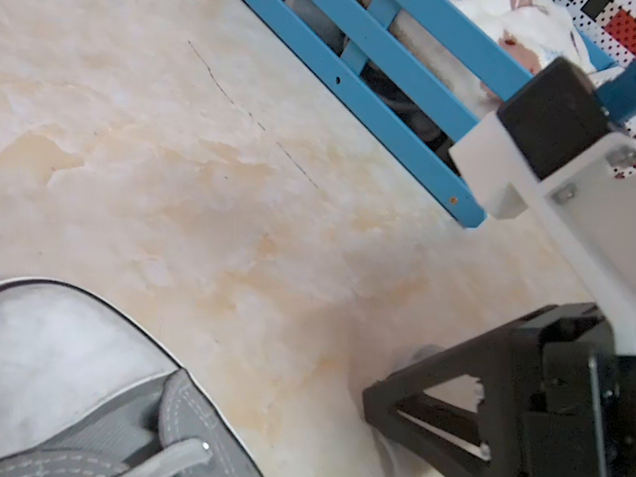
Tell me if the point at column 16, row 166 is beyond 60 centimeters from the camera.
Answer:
Nope.
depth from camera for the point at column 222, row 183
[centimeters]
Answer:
Around 31.0 centimeters.
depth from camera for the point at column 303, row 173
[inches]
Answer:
Around 14.4 inches.
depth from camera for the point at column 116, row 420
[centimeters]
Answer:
Around 13.7 centimeters.
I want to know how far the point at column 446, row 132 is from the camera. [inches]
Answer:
Around 16.9 inches.
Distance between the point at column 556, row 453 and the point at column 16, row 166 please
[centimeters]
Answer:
Around 24.2 centimeters.
